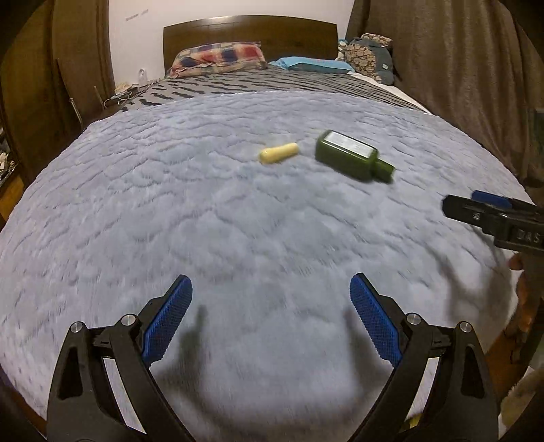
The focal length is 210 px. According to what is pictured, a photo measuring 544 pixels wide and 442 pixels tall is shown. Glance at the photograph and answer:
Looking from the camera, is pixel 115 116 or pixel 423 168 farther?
pixel 115 116

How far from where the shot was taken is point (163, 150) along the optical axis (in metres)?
0.274

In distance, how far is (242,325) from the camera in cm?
12.1

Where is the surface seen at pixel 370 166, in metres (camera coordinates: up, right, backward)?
(0.062, 0.113, -0.222)

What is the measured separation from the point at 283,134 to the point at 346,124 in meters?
0.147

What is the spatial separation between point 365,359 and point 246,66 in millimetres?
1452

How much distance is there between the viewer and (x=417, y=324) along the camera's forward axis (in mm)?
61

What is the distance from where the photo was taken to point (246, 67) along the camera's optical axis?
1068 mm

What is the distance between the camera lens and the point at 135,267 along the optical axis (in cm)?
14.1

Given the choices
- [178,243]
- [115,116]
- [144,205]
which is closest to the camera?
[178,243]

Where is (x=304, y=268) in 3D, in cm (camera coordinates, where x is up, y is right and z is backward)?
(-3.7, 2.3, -15.3)

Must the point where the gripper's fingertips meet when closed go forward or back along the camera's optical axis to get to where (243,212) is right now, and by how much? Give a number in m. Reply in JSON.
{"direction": "forward", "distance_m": 0.061}

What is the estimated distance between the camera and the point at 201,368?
9.9cm

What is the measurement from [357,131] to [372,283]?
0.301m

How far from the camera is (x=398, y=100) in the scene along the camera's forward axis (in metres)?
0.778

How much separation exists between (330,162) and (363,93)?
79.3 centimetres

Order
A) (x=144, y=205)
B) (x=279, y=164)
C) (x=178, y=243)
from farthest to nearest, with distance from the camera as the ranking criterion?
(x=279, y=164) > (x=144, y=205) > (x=178, y=243)

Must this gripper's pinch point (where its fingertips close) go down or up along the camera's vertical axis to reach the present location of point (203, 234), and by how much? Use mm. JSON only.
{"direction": "up", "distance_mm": 22}

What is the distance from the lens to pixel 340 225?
184 mm

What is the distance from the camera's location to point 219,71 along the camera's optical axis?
1.048 meters

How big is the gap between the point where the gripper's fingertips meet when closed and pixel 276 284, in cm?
1.7

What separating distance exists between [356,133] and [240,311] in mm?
345

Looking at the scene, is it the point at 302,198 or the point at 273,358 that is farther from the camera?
the point at 302,198

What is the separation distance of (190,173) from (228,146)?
0.081m

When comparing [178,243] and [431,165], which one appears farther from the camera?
[431,165]

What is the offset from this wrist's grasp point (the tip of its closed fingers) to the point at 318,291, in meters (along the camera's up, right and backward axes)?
(-0.016, 0.032, -0.009)

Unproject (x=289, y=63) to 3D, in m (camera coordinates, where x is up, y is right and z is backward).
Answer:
(1.042, 0.104, -1.122)
